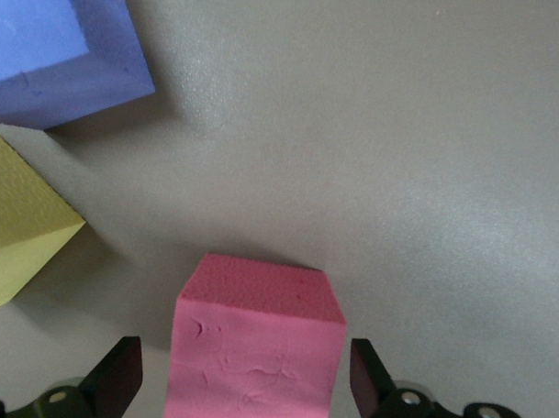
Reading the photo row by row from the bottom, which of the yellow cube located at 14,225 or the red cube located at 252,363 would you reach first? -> The red cube.
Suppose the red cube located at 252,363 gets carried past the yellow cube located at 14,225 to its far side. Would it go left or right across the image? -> Left.
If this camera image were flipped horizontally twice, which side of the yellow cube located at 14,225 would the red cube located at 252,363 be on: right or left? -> Right.
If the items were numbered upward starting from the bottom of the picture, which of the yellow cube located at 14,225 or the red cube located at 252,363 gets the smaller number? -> The red cube.
